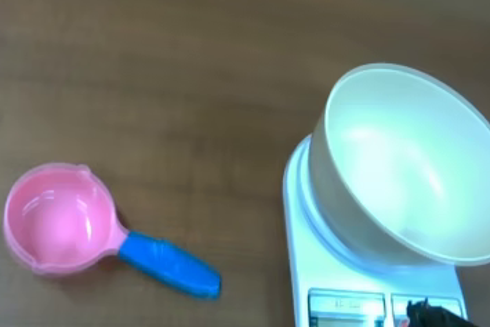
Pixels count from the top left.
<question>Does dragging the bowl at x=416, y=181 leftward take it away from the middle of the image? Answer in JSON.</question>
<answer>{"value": "no"}</answer>
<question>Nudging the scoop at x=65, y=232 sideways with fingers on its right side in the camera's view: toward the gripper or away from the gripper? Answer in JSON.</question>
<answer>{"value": "away from the gripper"}</answer>
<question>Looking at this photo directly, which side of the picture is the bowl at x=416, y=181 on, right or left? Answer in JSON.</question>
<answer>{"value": "right"}</answer>
